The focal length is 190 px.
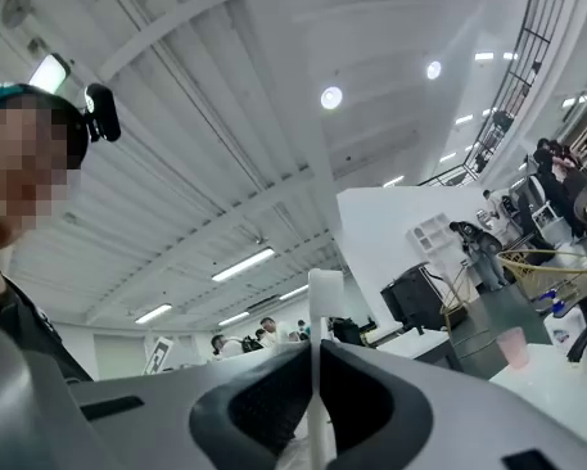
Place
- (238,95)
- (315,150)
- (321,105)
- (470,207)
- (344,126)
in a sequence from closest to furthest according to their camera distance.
1. (238,95)
2. (315,150)
3. (470,207)
4. (321,105)
5. (344,126)

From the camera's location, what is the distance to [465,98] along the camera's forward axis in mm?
3976

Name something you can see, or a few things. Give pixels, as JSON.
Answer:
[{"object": "toothbrush", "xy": [324, 312]}]

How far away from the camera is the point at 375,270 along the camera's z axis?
10.500 ft

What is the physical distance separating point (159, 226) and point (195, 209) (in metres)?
0.513

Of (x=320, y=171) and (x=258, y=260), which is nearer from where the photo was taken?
(x=320, y=171)

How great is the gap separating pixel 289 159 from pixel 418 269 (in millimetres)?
2247

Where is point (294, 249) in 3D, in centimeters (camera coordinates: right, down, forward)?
(2.3, 30.6, 401.9)

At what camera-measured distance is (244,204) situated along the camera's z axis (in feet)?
7.769

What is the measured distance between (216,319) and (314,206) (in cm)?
412.2

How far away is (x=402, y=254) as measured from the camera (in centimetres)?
326.2

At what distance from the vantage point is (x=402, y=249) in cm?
331.3

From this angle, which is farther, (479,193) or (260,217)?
(479,193)

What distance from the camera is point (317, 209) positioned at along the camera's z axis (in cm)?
315.6

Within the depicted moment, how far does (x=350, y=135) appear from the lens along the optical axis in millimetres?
5444

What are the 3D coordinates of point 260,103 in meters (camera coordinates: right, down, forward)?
(-0.301, -1.101, 1.478)

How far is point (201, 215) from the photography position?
231.3 centimetres

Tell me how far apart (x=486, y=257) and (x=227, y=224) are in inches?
153.13
